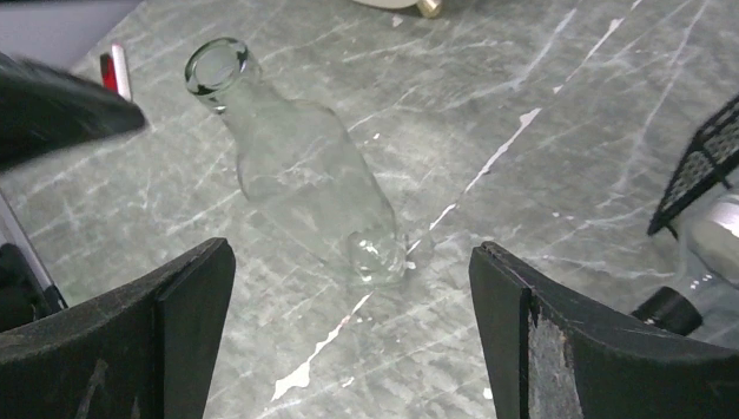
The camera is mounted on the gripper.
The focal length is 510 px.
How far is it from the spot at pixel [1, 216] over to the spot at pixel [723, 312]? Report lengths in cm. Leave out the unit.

69.3

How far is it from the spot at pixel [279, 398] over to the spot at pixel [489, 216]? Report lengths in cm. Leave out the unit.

22.1

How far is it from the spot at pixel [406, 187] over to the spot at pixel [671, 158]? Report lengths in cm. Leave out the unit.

21.1

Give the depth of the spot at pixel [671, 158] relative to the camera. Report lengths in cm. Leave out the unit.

39.4

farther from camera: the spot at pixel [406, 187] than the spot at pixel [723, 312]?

Yes

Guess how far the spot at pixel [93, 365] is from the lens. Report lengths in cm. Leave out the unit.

7.8

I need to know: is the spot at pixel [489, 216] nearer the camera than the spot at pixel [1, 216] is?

Yes

